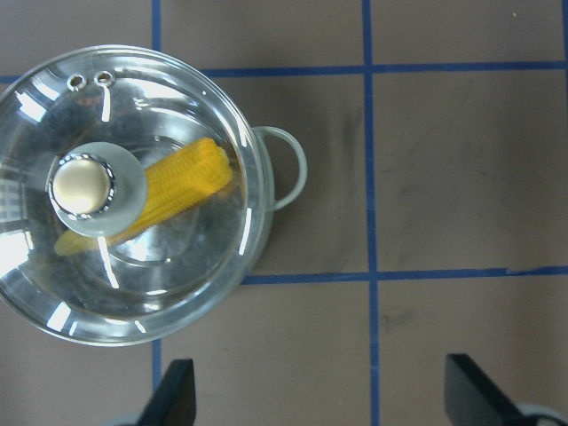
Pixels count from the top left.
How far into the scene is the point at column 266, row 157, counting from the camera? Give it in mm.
Close to 346 millimetres.
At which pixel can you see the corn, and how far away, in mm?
column 191, row 177, 364 millimetres
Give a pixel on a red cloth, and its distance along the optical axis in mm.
I can't find the red cloth in this picture.
